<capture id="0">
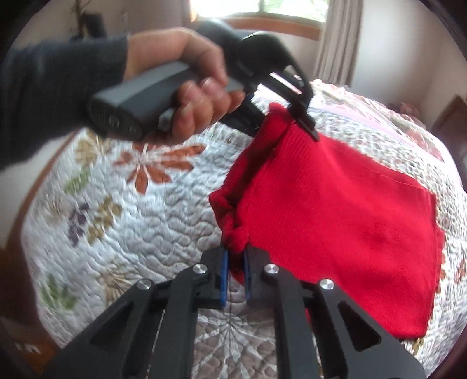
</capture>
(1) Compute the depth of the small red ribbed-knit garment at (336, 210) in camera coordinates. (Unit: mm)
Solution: 139
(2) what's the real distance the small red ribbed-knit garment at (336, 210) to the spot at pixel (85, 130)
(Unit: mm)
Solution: 528
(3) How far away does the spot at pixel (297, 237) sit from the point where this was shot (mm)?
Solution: 124
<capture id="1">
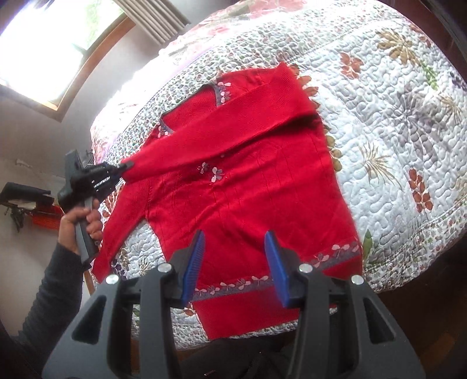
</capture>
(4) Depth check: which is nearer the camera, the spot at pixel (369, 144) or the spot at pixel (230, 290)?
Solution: spot at pixel (369, 144)
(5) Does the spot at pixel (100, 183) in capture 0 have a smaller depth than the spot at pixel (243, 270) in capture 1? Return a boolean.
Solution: True
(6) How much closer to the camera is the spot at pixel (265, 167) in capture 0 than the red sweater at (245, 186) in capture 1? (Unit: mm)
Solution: 197
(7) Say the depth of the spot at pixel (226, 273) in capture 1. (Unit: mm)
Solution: 332
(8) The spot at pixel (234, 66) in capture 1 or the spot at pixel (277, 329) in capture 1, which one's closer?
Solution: spot at pixel (277, 329) in capture 1
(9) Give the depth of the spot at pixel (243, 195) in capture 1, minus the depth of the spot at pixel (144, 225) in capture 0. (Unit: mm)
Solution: 128
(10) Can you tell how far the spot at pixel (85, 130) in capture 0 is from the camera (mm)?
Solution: 318
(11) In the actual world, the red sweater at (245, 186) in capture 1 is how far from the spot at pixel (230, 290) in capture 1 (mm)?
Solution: 215
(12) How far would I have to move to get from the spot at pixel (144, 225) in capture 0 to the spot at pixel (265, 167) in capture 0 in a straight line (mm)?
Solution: 165
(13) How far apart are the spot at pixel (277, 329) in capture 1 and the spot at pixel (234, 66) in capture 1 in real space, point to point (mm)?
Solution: 618
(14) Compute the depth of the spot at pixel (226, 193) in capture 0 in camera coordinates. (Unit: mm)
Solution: 137
